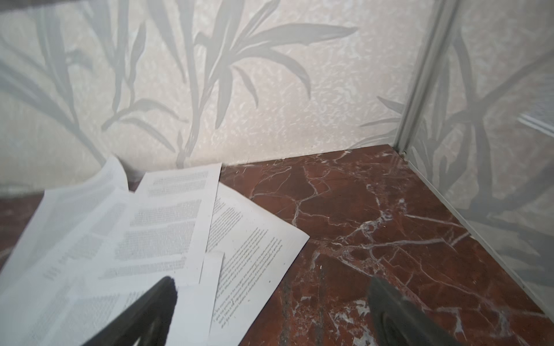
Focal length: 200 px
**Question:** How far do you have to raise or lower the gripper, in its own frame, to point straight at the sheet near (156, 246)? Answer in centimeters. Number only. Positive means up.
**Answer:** -17.8

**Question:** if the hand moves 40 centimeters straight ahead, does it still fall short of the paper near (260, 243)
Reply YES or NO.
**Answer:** NO

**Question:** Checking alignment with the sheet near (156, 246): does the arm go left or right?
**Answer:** left

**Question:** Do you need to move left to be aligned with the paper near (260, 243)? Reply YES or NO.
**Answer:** YES

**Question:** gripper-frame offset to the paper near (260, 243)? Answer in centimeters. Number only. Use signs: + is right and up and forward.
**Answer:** (-1.3, -16.0, 18.8)

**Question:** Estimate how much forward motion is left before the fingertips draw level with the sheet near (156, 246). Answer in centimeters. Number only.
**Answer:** 19.9

